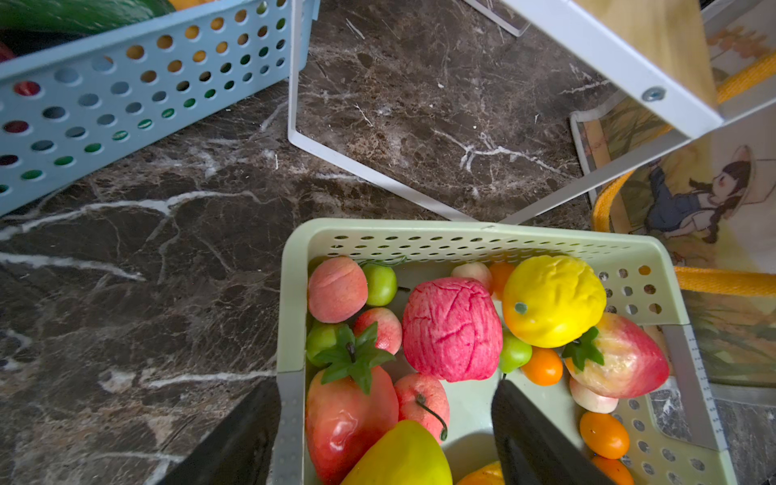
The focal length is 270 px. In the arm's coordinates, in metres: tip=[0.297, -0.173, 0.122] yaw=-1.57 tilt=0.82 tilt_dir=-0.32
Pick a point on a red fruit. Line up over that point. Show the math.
Red fruit: pixel (348, 418)
Going straight down, the gripper lands at: (345, 375)
Offset right in the image ≈ 0.003 m
Offset up in the image ≈ -0.020 m
Image right, in the arm's axes = (cos(yaw), sin(yaw)) = (cos(-1.57), sin(-1.57)) = (0.001, -1.000)
Image up, in the arm's axes = (-sin(yaw), cos(yaw)) = (1.000, 0.001)
Move = offset right · image right + offset up · image up = 0.003 · (0.001, -1.000) + (-0.020) · (1.000, 0.001) = (-0.020, -0.003) m
Goal = tip + move = (0.297, -0.173) + (-0.020, -0.003) = (0.277, -0.176) m
Distance to move = √((-0.020)² + (-0.003)²) = 0.02022 m
Lined up already (within 0.02 m)? 0.02022 ≥ 0.02, so no
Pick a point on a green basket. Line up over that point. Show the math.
Green basket: pixel (424, 246)
Going straight down, the gripper lands at: (345, 375)
Offset right in the image ≈ 0.050 m
Offset up in the image ≈ 0.073 m
Image right, in the arm's axes = (cos(yaw), sin(yaw)) = (cos(-1.57), sin(-1.57)) = (0.001, -1.000)
Image up, in the arm's axes = (-sin(yaw), cos(yaw)) = (1.000, 0.001)
Move = offset right · image right + offset up · image up = 0.050 · (0.001, -1.000) + 0.073 · (1.000, 0.001) = (0.073, -0.050) m
Goal = tip + move = (0.297, -0.173) + (0.073, -0.050) = (0.370, -0.223) m
Distance to move = √(0.073² + (-0.050)²) = 0.088 m
Lined up already (within 0.02 m)? 0.088 ≥ 0.02, so no
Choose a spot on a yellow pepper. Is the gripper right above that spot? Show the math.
Yellow pepper: pixel (553, 290)
Going straight down, the gripper lands at: (345, 375)
Offset right in the image ≈ 0.114 m
Offset up in the image ≈ 0.043 m
Image right, in the arm's axes = (cos(yaw), sin(yaw)) = (cos(-1.57), sin(-1.57)) = (0.001, -1.000)
Image up, in the arm's axes = (-sin(yaw), cos(yaw)) = (1.000, 0.001)
Move = offset right · image right + offset up · image up = 0.114 · (0.001, -1.000) + 0.043 · (1.000, 0.001) = (0.043, -0.114) m
Goal = tip + move = (0.297, -0.173) + (0.043, -0.114) = (0.340, -0.287) m
Distance to move = √(0.043² + (-0.114)²) = 0.122 m
Lined up (within 0.02 m)? 0.122 ≥ 0.02, so no
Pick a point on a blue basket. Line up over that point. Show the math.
Blue basket: pixel (125, 85)
Going straight down, the gripper lands at: (345, 375)
Offset right in the image ≈ -0.126 m
Offset up in the image ≈ 0.140 m
Image right, in the arm's axes = (cos(yaw), sin(yaw)) = (cos(-1.57), sin(-1.57)) = (0.001, -1.000)
Image up, in the arm's axes = (-sin(yaw), cos(yaw)) = (1.000, 0.001)
Move = offset right · image right + offset up · image up = -0.126 · (0.001, -1.000) + 0.140 · (1.000, 0.001) = (0.140, 0.126) m
Goal = tip + move = (0.297, -0.173) + (0.140, 0.126) = (0.437, -0.047) m
Distance to move = √(0.140² + 0.126²) = 0.188 m
Lined up already (within 0.02 m)? 0.188 ≥ 0.02, so no
